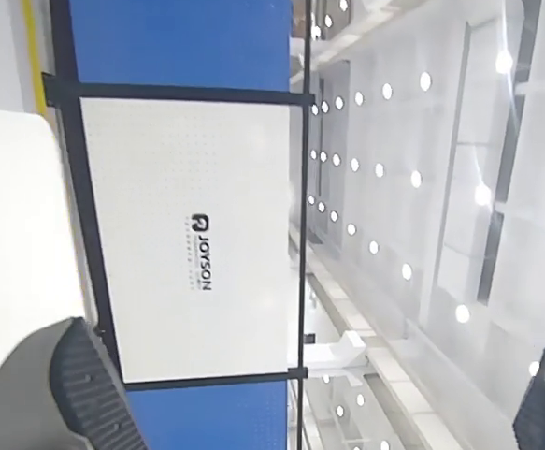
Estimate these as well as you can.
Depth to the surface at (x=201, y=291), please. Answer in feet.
About 8.0 feet.
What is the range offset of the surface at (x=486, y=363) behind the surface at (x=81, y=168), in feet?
About 12.4 feet.
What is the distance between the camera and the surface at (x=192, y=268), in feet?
About 7.9 feet.
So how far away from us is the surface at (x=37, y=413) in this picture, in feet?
About 0.3 feet.
